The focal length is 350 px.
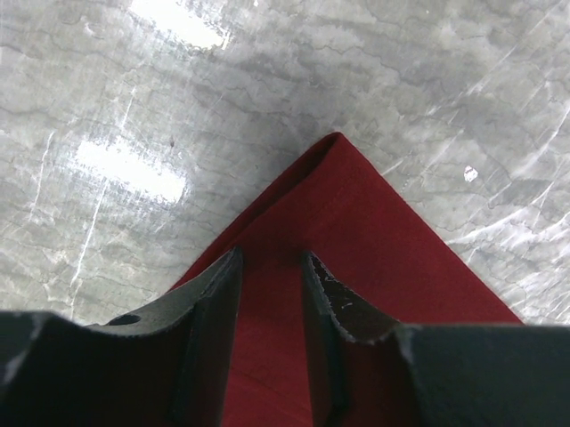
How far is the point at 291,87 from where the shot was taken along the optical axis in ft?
0.434

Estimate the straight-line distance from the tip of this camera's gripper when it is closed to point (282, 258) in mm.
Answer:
10

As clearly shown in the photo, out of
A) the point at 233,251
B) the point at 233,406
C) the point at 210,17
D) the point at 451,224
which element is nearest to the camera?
the point at 210,17

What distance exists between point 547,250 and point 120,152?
206mm

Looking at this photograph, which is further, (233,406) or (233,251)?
(233,406)

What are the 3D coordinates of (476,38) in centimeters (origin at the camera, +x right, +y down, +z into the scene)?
(7.5, -6.9, 13.4)

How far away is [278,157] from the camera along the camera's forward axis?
14.2 cm

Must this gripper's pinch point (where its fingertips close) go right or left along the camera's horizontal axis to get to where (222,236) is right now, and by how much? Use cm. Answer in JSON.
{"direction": "left", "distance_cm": 2.1}

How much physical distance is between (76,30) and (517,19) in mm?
162

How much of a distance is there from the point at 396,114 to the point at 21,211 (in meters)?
0.155

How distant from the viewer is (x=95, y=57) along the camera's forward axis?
0.121 m

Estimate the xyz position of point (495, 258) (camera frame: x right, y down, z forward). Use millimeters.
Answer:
(106, 21, 173)

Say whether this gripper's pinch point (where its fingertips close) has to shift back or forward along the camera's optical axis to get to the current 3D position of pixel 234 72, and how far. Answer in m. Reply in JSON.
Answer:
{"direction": "back", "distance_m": 0.021}

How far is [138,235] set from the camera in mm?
146

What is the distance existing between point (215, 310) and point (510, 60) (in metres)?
0.148

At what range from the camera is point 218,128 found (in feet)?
0.442

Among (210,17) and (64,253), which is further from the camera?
(64,253)

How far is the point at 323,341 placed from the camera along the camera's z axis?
71mm

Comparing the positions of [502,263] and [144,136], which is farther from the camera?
[502,263]

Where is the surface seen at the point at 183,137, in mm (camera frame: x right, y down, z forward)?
(-39, -30, 134)

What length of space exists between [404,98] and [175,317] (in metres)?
0.118

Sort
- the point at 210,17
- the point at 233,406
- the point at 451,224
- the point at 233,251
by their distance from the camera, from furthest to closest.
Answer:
1. the point at 233,406
2. the point at 451,224
3. the point at 233,251
4. the point at 210,17

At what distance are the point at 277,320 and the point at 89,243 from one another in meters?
0.091

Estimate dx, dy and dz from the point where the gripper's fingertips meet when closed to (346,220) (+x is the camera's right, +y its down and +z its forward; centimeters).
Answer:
(3.4, -1.6, 0.6)

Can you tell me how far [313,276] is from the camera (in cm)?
11.0

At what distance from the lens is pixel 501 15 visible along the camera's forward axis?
0.432 feet

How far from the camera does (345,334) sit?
0.064 m
